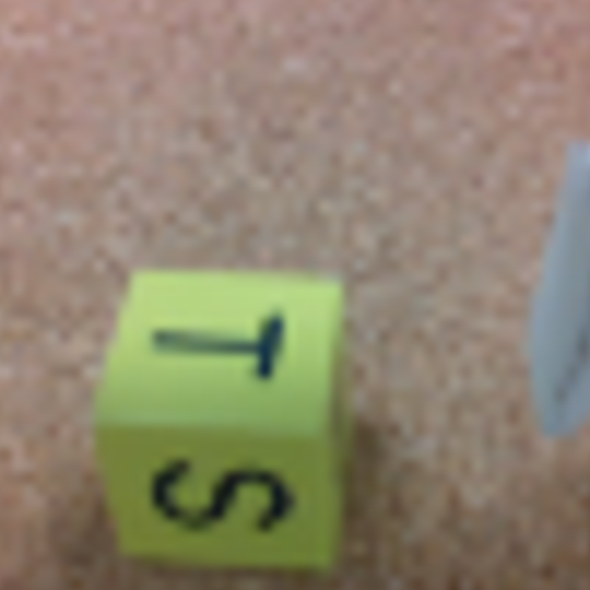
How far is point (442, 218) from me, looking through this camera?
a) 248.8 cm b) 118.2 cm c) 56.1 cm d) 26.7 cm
d
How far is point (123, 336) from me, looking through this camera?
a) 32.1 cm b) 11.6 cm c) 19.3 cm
c
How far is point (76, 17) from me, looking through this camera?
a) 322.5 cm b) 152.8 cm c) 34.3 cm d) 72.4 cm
c
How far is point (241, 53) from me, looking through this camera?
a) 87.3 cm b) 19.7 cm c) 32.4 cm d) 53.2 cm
c
